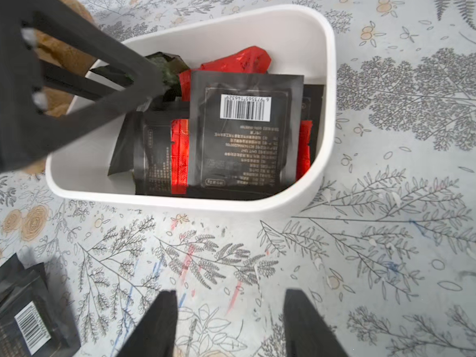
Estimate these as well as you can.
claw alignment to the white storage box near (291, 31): right: 4.9 cm; up: 6.9 cm
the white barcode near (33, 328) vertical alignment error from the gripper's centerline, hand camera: down: 13.7 cm
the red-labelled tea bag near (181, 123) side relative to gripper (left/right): left
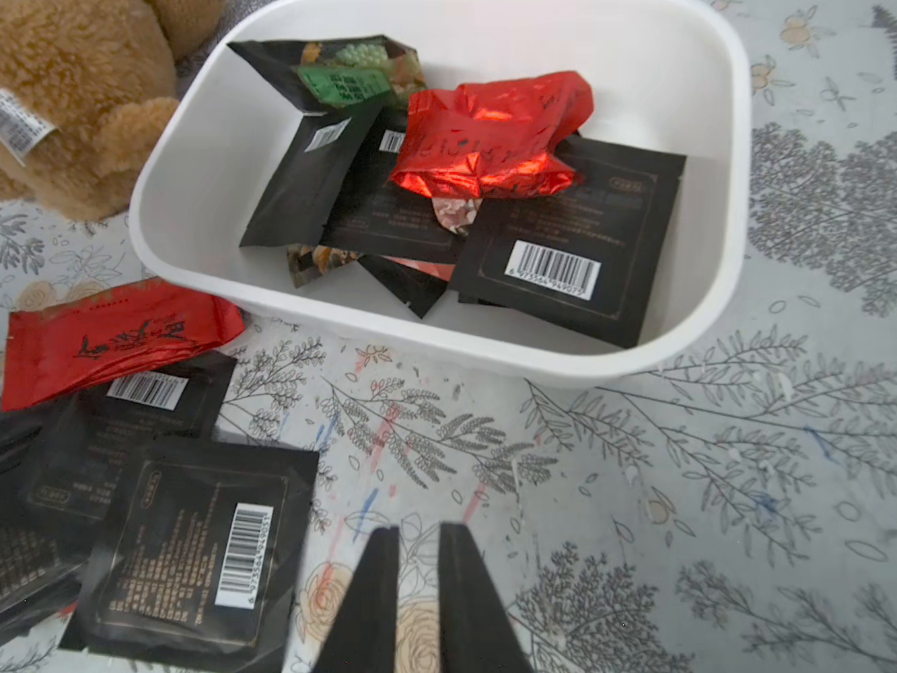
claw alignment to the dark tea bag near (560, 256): right: 5.8 cm; up: 1.5 cm
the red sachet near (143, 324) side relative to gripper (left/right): left
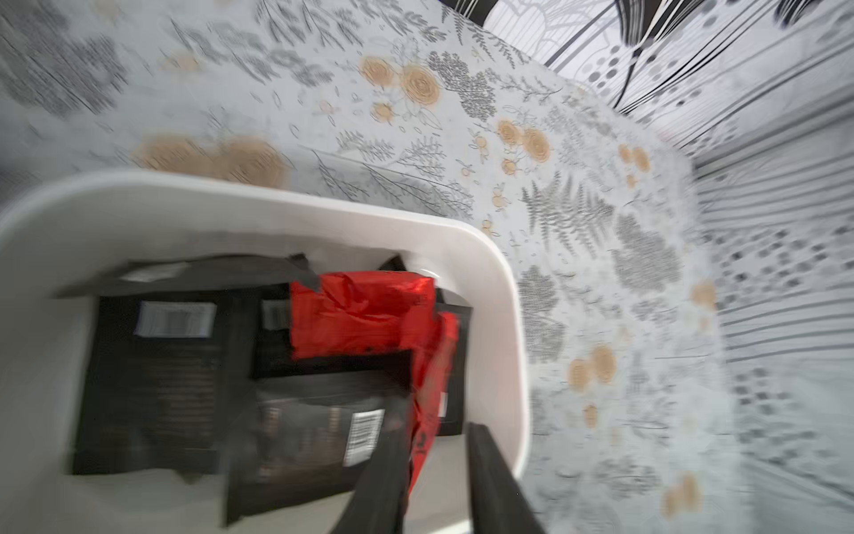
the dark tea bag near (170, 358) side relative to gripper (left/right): left
